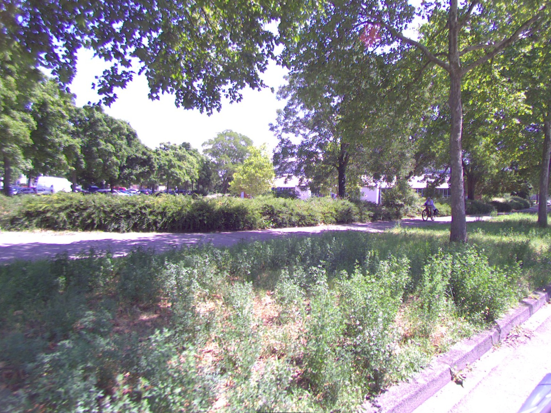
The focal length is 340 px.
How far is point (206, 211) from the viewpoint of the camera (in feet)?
42.1

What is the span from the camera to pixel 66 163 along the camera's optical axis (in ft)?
91.2

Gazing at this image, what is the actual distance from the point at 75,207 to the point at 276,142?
16077mm

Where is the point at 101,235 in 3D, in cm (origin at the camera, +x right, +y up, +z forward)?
(-566, -92, 1134)

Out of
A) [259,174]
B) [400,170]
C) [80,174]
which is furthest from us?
[259,174]

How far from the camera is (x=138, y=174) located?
41.4m

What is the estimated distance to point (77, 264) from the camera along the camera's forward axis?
5.67 m

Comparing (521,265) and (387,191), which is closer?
(521,265)

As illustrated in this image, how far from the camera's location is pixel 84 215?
12.4 metres

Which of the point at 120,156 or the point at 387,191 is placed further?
the point at 120,156

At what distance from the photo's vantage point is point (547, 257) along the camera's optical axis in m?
6.93

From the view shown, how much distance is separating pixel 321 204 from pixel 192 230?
7949 mm

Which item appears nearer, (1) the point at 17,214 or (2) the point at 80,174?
(1) the point at 17,214

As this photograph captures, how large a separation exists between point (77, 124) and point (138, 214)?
23895 mm

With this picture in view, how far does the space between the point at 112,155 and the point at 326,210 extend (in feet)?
79.4

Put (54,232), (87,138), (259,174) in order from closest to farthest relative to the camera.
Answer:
1. (54,232)
2. (87,138)
3. (259,174)

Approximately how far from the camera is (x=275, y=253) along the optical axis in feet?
21.2

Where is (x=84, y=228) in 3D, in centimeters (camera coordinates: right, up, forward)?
(-680, -75, 1241)

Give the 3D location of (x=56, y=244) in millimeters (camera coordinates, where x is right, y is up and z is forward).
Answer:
(-5990, -999, 9581)

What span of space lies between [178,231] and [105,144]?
2266 cm

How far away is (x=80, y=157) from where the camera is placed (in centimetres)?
3085

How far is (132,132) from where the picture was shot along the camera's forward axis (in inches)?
1590

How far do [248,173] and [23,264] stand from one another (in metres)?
42.1
